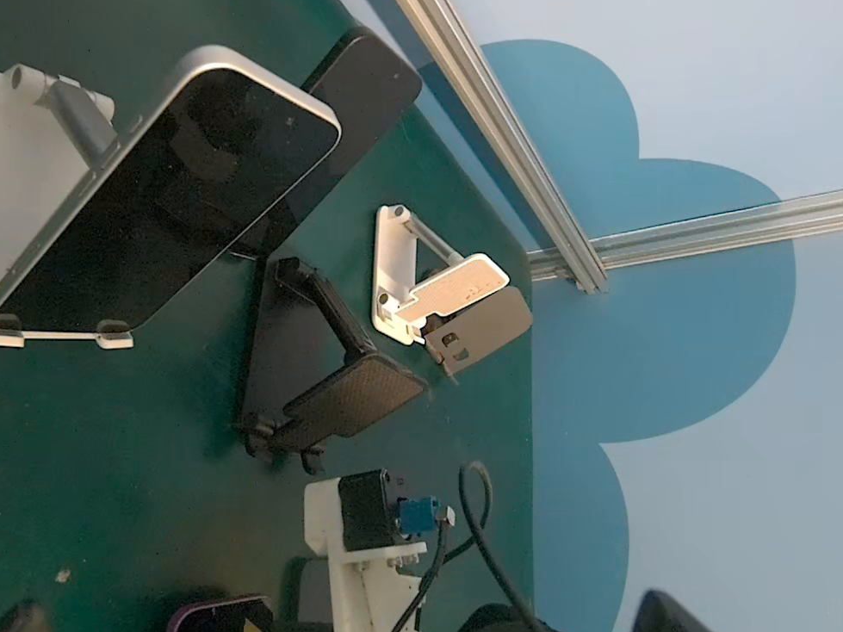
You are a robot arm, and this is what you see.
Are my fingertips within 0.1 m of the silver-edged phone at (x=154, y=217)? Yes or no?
No.
